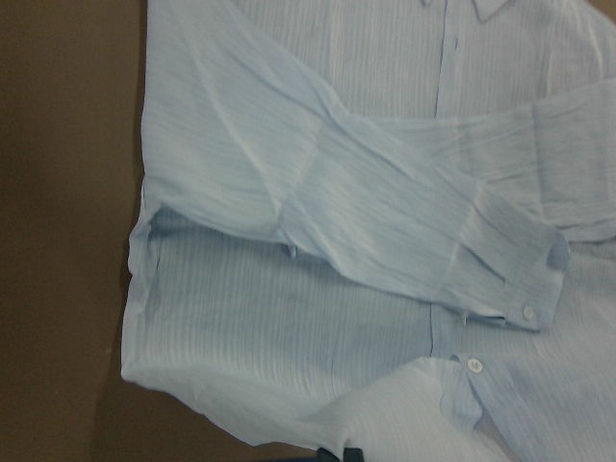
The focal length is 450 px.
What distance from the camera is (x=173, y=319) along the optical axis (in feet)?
0.98

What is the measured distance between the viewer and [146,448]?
1.048 feet

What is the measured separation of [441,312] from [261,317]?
0.469 ft

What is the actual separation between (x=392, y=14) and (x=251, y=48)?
12.3 cm

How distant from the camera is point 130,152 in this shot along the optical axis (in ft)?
1.03

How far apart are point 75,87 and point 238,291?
0.18 m

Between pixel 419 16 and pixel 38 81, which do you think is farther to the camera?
pixel 419 16

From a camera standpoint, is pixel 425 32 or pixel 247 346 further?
pixel 425 32

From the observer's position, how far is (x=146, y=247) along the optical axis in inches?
12.03

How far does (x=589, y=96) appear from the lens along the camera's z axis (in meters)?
0.42

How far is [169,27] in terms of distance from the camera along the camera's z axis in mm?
308

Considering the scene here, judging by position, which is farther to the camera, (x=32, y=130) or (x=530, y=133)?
(x=530, y=133)

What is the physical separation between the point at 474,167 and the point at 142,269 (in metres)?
0.27

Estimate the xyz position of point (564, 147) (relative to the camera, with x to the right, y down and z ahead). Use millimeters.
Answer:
(231, -78, 404)

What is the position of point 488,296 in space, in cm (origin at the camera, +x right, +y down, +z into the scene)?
(14.6, 5.1, 36.3)

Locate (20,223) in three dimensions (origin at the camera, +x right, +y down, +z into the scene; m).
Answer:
(-0.193, -0.007, 0.300)

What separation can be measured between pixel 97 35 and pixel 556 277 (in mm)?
403

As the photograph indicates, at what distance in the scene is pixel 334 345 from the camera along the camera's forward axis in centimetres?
32.2

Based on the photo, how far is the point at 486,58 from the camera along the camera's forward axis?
38.9 cm

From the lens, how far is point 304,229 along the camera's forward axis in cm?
31.5

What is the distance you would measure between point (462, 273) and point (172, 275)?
22.3 centimetres

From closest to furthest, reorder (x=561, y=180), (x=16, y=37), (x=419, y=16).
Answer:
(x=16, y=37), (x=419, y=16), (x=561, y=180)

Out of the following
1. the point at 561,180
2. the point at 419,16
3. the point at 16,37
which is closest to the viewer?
the point at 16,37
